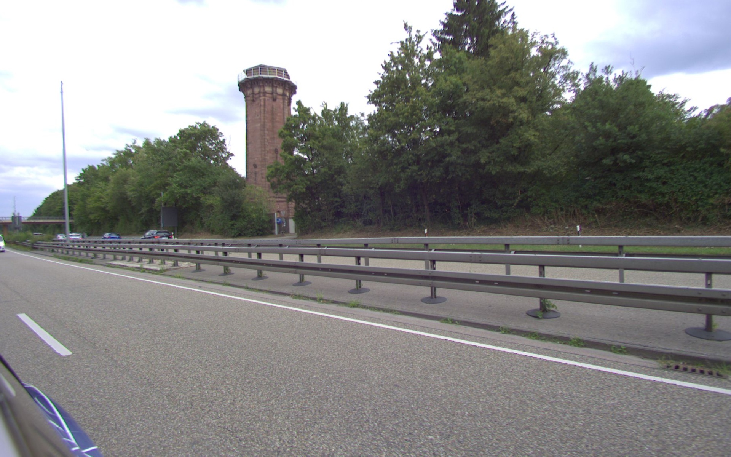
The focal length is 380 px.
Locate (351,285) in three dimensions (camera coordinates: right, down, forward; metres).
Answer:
(-0.22, 1.42, 9.50)

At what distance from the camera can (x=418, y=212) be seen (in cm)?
2959

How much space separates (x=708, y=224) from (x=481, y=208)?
11.1 meters

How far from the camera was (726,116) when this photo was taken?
16369 millimetres

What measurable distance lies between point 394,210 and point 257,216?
2370cm

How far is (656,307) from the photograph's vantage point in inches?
191

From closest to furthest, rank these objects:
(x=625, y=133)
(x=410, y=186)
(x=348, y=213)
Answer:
(x=625, y=133) → (x=410, y=186) → (x=348, y=213)

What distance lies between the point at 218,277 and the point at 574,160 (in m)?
18.8

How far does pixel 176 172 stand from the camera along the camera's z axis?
59.2 m

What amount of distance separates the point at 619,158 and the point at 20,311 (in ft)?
81.1

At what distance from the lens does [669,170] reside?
60.4ft

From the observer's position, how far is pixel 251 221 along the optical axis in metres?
45.5

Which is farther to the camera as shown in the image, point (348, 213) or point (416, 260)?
point (348, 213)

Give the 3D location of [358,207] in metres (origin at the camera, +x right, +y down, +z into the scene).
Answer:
(-0.09, -1.81, 35.72)

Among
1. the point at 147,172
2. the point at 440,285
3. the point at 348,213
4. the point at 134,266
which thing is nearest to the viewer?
the point at 440,285

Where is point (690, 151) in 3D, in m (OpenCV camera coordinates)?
(15.72, -3.50, 18.05)

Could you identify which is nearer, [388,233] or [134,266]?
[134,266]

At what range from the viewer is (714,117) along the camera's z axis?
1860 centimetres

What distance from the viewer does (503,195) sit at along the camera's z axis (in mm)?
24298

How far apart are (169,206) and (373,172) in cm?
3569

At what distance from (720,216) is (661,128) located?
185 inches

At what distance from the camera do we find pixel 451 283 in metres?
6.74

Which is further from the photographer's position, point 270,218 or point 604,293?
point 270,218
